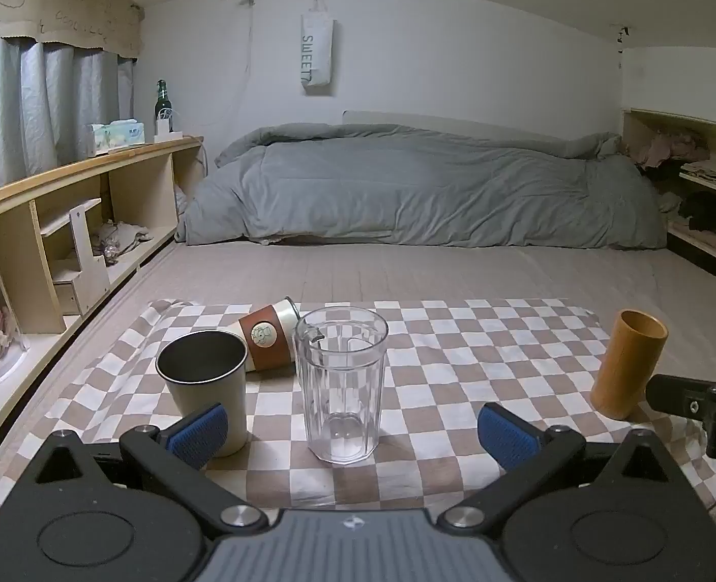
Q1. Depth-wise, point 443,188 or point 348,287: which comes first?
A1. point 348,287

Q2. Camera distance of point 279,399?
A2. 41.3 centimeters

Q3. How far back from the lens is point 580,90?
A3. 139.8 centimeters

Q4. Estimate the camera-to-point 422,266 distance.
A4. 103.1 centimeters

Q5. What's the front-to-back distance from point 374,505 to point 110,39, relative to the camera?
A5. 64.0 centimeters

